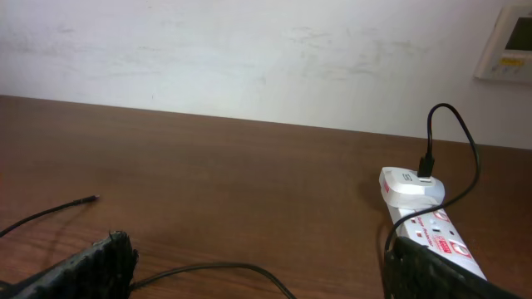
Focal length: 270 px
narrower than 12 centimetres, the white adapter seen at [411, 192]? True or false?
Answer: true
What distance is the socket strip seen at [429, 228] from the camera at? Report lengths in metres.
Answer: It's about 0.311 metres away.
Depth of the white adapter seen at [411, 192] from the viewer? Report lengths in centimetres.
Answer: 33.1 centimetres, roughly.
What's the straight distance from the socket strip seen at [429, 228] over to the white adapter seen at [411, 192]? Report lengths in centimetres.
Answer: About 4.6 centimetres.
